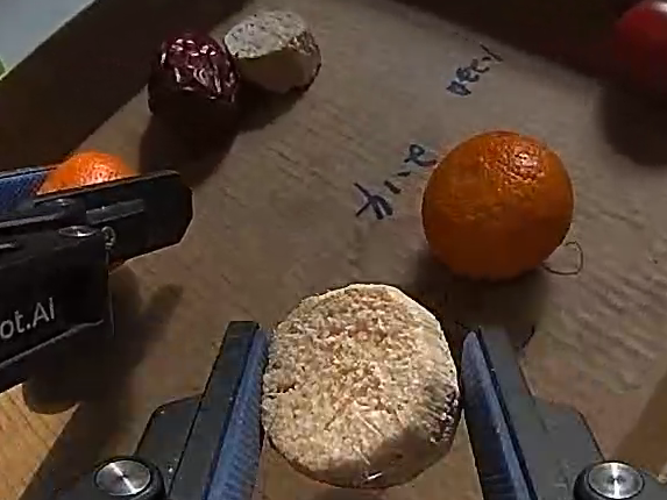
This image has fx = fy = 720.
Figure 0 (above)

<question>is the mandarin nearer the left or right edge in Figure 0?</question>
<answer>Right</answer>
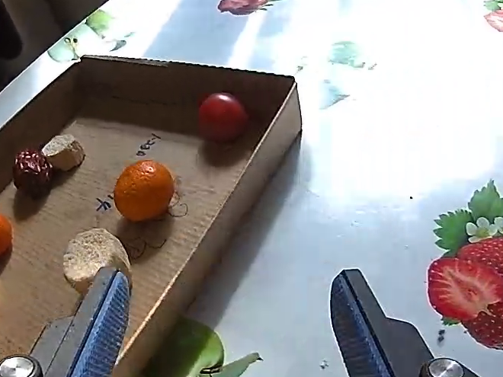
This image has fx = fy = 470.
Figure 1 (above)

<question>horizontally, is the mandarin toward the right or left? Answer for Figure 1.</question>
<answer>Left</answer>
